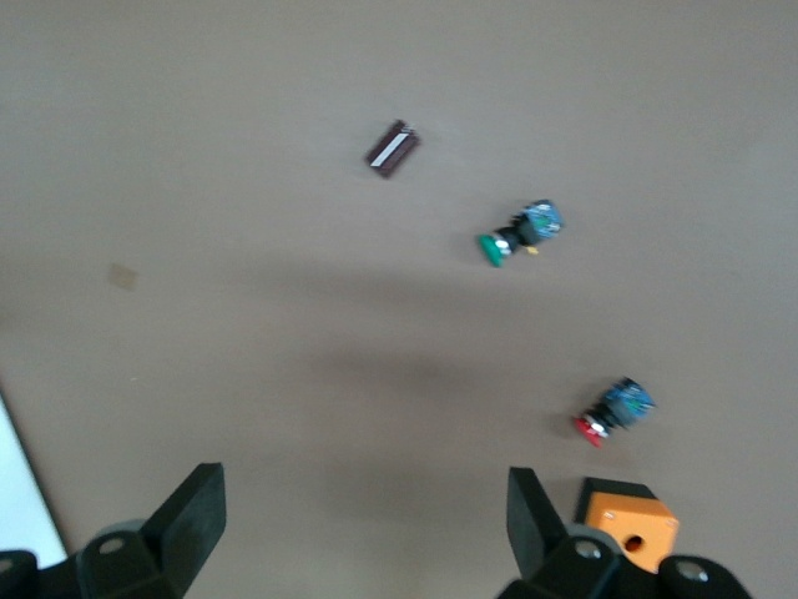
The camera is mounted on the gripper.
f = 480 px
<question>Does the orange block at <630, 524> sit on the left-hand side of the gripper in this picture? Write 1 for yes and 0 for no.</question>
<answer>0</answer>
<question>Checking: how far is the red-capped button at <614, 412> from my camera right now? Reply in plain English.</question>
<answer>Depth: 20.1 inches.</answer>
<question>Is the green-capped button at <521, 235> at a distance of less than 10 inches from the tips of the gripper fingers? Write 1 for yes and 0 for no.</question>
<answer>0</answer>
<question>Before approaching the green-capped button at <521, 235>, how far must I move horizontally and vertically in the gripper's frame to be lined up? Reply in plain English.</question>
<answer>Go 5.2 inches right and 3.5 inches up.</answer>
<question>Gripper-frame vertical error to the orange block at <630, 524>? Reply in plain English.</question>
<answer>About 8.3 inches down.</answer>
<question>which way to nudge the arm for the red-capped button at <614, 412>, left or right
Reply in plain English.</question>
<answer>Right, as far as I can tell.</answer>
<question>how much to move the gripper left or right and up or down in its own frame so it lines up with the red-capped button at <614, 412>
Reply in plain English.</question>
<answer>You'd move 9.4 inches right and 3.9 inches down.</answer>
